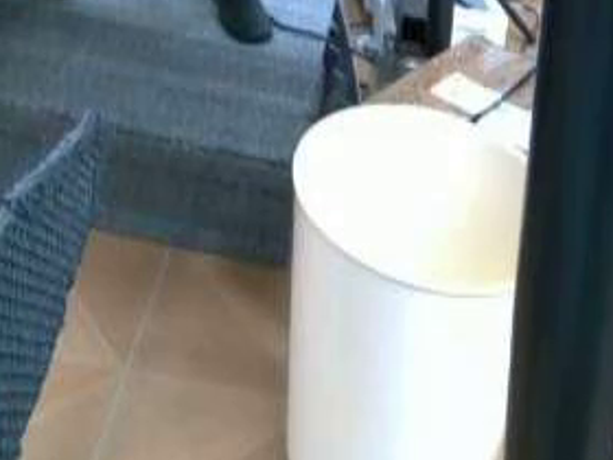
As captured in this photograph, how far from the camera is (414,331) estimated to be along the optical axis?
0.52 m

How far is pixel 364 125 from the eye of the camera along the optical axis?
658 millimetres

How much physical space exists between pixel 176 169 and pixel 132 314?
0.14m

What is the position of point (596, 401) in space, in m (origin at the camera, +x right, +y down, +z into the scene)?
(0.108, 0.048, 0.265)

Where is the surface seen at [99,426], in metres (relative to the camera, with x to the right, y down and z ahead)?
(-0.201, 0.141, 0.722)

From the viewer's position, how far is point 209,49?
106.8cm

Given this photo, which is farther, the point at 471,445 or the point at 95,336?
the point at 95,336

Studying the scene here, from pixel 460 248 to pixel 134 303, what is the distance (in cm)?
38.6

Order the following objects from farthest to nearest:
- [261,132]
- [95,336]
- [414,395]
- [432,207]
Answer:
[261,132], [95,336], [432,207], [414,395]

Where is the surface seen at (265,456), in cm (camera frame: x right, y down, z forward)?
(-3.9, 16.5, 72.1)

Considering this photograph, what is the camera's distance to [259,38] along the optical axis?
1.10 metres

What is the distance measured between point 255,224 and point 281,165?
70mm

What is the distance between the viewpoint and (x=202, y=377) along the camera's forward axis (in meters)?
0.78

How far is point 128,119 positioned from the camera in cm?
90.0

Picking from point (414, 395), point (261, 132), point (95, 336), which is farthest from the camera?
point (261, 132)

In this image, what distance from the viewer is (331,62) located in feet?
3.77

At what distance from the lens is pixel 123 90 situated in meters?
0.94

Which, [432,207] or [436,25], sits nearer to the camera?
[432,207]

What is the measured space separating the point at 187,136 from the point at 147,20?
0.953 ft

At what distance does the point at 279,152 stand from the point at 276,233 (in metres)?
0.08

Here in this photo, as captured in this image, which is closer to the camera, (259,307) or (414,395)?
(414,395)

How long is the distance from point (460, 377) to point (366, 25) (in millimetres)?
977

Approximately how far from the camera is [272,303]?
0.87m
